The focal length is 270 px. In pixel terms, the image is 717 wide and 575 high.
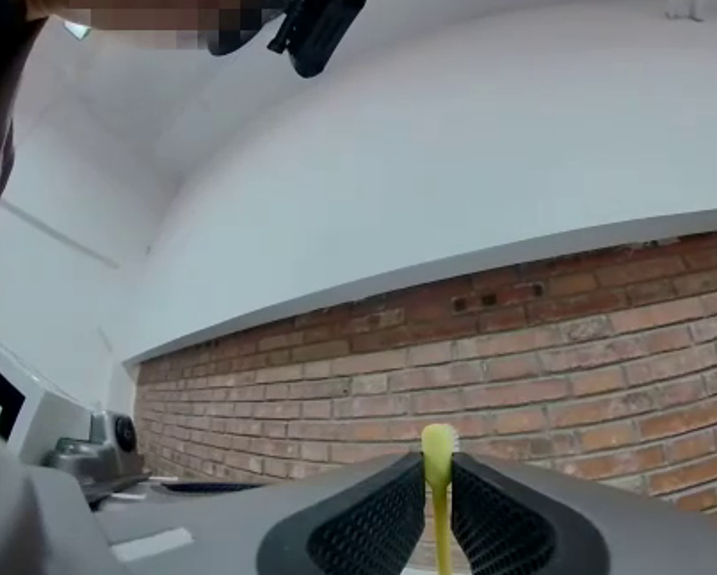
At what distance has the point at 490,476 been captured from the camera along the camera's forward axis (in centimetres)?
7.5

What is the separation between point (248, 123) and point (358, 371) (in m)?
1.545

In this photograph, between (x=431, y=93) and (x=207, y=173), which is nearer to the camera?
(x=431, y=93)

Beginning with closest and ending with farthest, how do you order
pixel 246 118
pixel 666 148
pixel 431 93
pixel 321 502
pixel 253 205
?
pixel 321 502
pixel 666 148
pixel 431 93
pixel 253 205
pixel 246 118

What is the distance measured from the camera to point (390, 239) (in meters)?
0.629

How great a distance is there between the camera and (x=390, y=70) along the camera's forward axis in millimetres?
1027

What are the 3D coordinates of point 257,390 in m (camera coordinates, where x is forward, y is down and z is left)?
(0.903, 0.341, 0.359)

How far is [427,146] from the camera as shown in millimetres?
702

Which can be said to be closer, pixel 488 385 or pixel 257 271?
pixel 488 385

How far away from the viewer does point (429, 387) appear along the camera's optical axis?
0.572 metres

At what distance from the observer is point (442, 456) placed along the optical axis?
96 millimetres

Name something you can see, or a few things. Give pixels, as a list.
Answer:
- thin yellow-green toothbrush (440,568)

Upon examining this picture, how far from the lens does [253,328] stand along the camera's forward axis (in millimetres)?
1048

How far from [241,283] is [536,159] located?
0.925 m

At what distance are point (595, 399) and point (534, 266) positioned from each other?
13.14 inches

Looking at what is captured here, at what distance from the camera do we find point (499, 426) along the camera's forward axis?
1.469ft

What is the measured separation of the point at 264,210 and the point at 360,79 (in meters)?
0.720

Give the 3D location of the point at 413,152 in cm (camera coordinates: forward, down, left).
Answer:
(72.0, -38.5, -13.9)
